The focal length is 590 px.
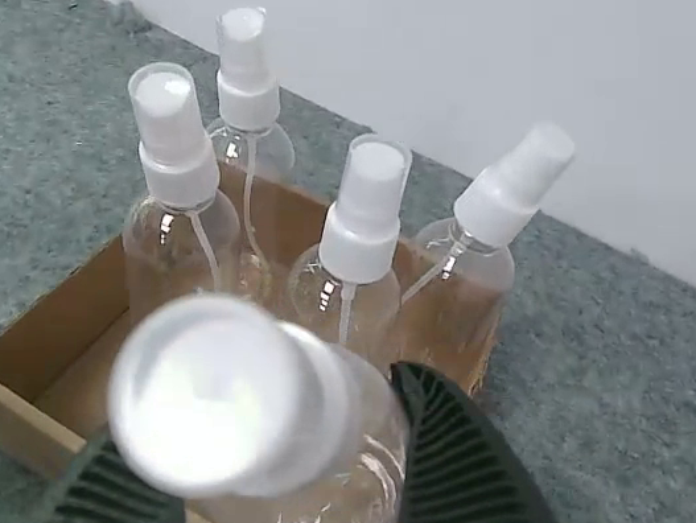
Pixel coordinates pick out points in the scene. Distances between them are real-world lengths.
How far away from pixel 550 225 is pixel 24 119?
346 mm

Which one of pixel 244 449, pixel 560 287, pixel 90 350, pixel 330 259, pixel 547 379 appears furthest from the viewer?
pixel 560 287

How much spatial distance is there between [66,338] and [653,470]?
0.273 meters

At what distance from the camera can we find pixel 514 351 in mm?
320

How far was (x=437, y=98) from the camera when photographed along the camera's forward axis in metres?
0.398

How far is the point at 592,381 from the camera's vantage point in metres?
0.318

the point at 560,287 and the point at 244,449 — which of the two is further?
the point at 560,287

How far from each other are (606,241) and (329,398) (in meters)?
0.368

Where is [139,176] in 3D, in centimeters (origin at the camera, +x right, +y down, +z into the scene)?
(-12.5, -5.1, 35.4)

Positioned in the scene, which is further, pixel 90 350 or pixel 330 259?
pixel 90 350

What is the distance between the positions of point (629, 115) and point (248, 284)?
0.781ft

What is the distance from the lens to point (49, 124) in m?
0.370

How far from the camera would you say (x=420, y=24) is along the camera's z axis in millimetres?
374

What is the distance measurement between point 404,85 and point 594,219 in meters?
0.155

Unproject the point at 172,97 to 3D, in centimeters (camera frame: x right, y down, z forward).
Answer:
(-4.8, -4.5, 16.2)

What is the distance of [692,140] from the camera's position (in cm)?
34.0

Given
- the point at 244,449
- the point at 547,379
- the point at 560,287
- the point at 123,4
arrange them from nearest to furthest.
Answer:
the point at 244,449 → the point at 547,379 → the point at 560,287 → the point at 123,4

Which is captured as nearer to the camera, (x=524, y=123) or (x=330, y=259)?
(x=330, y=259)

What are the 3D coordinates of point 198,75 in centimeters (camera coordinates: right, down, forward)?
(-11.1, -13.8, 43.9)

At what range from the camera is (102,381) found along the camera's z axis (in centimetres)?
26.0

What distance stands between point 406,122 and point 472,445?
1.144ft

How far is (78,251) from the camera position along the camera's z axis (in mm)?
307

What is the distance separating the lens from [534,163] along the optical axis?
0.185 m
